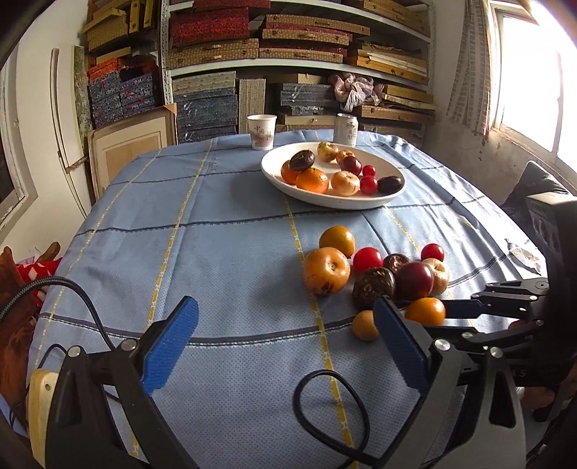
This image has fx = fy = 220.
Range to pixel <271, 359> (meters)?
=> 0.156 meters
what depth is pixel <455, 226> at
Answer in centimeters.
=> 29.9 centimeters
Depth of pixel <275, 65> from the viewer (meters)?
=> 1.024 meters
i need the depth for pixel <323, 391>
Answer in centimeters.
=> 13.4 centimeters
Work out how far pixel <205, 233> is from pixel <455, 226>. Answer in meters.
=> 0.395 meters
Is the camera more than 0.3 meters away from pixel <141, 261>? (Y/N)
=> N
